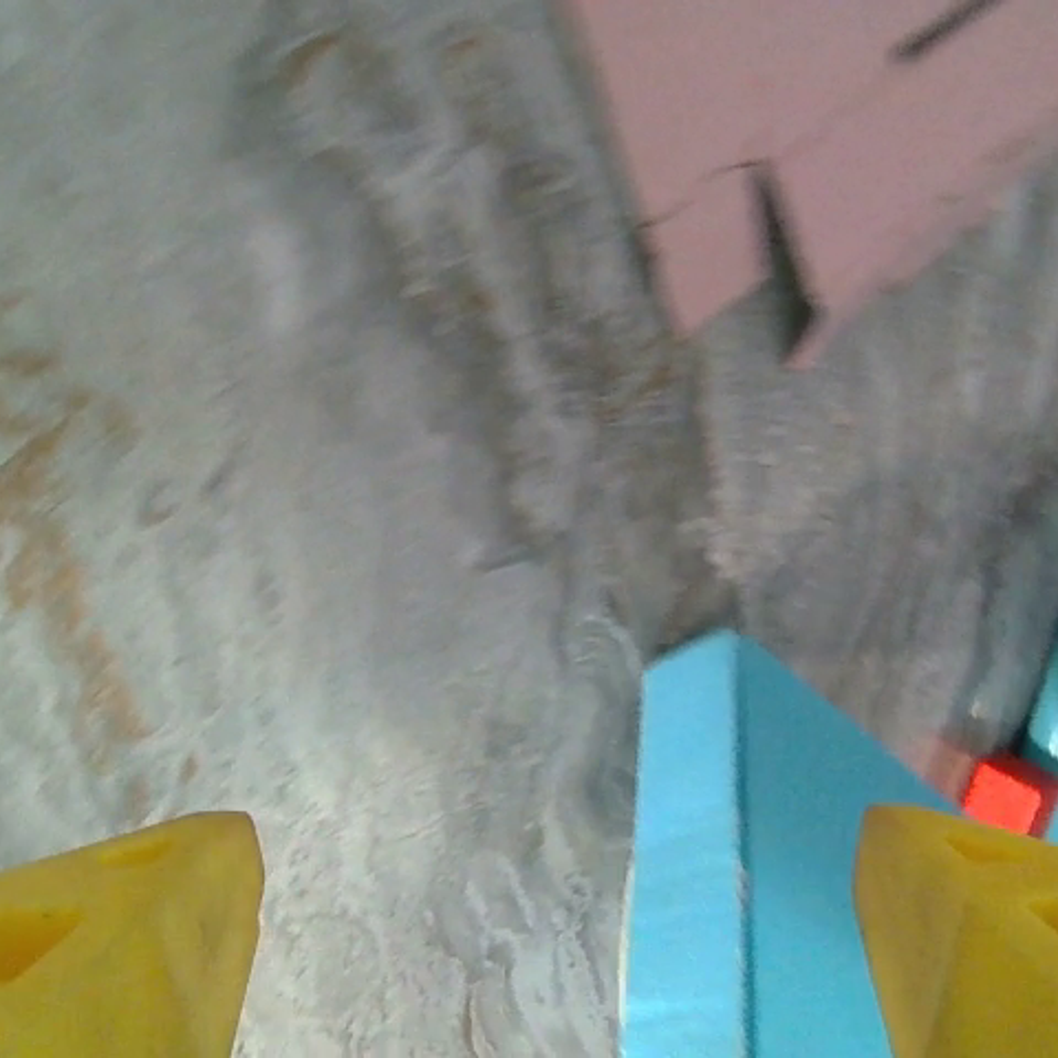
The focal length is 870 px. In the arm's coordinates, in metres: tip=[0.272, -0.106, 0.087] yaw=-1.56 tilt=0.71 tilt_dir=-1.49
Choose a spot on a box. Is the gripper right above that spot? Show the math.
Box: at (748, 860)
Where the gripper would land: (267, 611)
Gap right in the picture ≈ 0.062 m
Gap up in the picture ≈ -0.052 m
Picture right, in the arm's axes = (cos(yaw), sin(yaw)) = (cos(-1.56), sin(-1.56)) = (0.011, -1.000)
Picture up, in the arm's axes = (-sin(yaw), cos(yaw)) = (1.000, 0.011)
Move = gap right × picture right + gap up × picture up = 0.062 × (0.011, -1.000) + (-0.052) × (1.000, 0.011) = (-0.051, -0.063) m
New position = tip + move = (0.272, -0.106) + (-0.051, -0.063) = (0.221, -0.169) m
Distance to move = √((-0.051)² + (-0.063)²) = 0.081 m
Lined up (within 0.02 m)? 0.081 ≥ 0.02, so no
